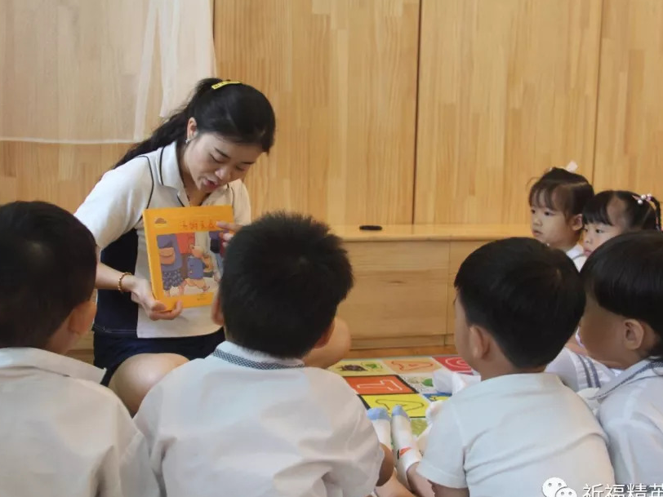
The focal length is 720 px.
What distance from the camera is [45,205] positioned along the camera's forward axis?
0.92 meters

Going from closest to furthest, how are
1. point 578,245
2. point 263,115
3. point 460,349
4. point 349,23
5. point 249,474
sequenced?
point 249,474 < point 460,349 < point 263,115 < point 578,245 < point 349,23

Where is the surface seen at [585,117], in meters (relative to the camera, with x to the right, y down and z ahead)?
(1.13, -0.58, 3.22)

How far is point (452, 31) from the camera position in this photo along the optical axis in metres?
3.01

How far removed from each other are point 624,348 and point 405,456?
55cm

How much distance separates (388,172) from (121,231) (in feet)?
5.41

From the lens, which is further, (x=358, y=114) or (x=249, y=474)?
(x=358, y=114)

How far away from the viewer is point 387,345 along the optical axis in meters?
2.78

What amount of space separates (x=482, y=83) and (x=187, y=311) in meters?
1.95

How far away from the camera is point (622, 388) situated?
1094 millimetres

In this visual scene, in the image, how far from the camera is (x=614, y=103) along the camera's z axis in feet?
10.7

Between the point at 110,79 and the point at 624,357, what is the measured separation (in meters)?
1.94

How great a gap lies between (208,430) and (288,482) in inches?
4.7

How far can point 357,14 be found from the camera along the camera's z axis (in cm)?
289

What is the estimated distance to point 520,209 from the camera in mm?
3208

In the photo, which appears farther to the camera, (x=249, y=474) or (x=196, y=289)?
(x=196, y=289)

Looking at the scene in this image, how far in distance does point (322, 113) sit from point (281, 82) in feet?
0.68

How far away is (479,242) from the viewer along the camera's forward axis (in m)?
2.82

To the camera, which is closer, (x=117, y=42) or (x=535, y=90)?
(x=117, y=42)

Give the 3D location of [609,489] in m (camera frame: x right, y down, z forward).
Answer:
(0.37, 0.32, 0.98)

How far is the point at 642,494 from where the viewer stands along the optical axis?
102 centimetres

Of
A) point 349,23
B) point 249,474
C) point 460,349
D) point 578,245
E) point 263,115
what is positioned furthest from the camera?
point 349,23

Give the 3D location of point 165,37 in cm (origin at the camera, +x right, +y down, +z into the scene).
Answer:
(-56, -71, 241)
